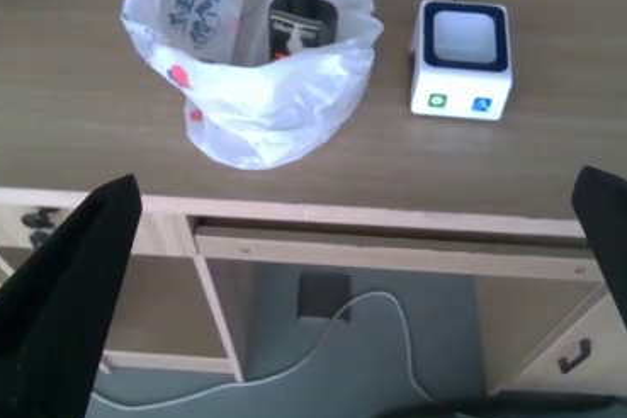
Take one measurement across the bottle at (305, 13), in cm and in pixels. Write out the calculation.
Actual size ≈ 6.5 cm
Edge pixels: (269, 13), (337, 13)
Apparent size = 337 − 269 = 68 px
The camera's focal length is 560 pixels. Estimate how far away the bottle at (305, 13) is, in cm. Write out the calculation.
Depth = focal length × actual size ÷ apparent size = 560 × 6.5 ÷ 68 = 53.5 cm
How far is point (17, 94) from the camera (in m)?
0.61
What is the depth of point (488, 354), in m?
1.15
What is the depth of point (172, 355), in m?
1.07
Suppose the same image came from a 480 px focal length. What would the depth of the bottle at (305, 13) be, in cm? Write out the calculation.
Depth = focal length × actual size ÷ apparent size = 480 × 6.5 ÷ 68 = 45.9 cm
